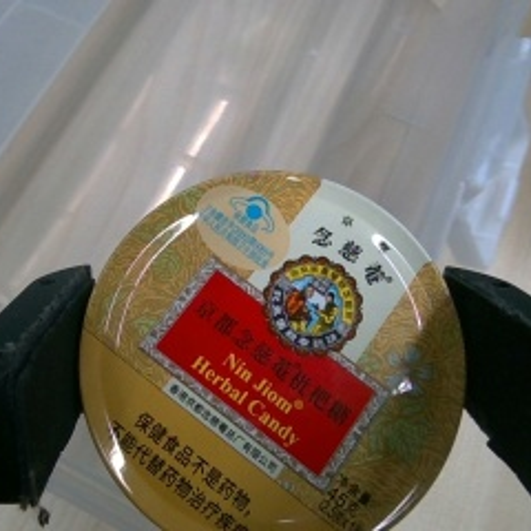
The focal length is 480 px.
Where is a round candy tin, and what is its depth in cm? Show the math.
Position in the image: (273, 357)
Edge pixels: (82, 354), (461, 348)
Apparent size = √((461 − 82)² + (354 − 348)²) = 379 px
Actual size ≈ 6.6 cm
Depth = focal length × actual size ÷ apparent size = 480 × 6.6 ÷ 379 = 8.4 cm
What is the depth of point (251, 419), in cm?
8.1
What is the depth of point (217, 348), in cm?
8.2
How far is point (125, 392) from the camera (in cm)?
8.1
